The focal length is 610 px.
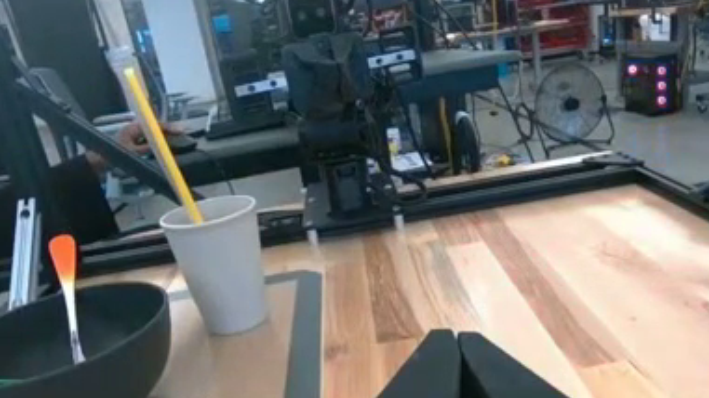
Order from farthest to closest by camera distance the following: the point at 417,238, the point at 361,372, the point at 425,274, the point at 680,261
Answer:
the point at 417,238
the point at 425,274
the point at 680,261
the point at 361,372

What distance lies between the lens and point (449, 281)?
564 mm

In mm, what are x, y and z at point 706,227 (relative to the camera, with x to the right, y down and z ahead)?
(351, 28, 577)

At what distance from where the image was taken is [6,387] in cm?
36.0

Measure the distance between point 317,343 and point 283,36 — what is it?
0.292 metres

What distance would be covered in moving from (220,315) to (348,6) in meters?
0.321

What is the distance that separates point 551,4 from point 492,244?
4.724 meters

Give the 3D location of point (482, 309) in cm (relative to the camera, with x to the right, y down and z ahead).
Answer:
(10.9, 9.4, 49.9)

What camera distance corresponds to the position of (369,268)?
629 millimetres

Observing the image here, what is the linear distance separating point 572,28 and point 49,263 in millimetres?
4967

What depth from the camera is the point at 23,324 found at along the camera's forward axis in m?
0.477

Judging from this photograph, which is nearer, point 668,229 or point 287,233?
point 668,229

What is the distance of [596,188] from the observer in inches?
29.86

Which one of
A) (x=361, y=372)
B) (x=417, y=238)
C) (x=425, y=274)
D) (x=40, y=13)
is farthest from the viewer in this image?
(x=40, y=13)

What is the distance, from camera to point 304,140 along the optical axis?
2.409 feet

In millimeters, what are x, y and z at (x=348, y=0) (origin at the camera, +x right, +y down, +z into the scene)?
(-4, -194, 616)

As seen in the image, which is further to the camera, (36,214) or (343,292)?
(36,214)

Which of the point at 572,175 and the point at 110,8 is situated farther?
the point at 110,8

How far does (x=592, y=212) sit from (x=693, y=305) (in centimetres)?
24.0

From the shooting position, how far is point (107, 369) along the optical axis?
1.269 ft

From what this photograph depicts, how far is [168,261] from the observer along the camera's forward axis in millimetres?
763

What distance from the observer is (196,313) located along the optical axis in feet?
1.968
